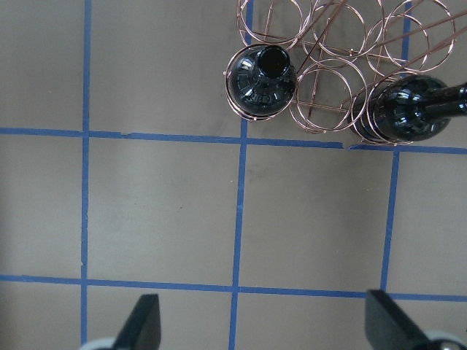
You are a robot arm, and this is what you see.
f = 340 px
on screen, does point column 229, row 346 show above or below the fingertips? below
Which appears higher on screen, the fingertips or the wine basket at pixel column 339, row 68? the wine basket at pixel column 339, row 68
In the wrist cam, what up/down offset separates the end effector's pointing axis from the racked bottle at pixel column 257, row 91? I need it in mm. up: 125
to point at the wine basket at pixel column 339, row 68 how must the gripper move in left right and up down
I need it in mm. right: 144, then up: 185
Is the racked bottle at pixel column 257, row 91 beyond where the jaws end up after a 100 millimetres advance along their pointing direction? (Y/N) Y
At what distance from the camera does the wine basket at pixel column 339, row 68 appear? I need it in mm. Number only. 507
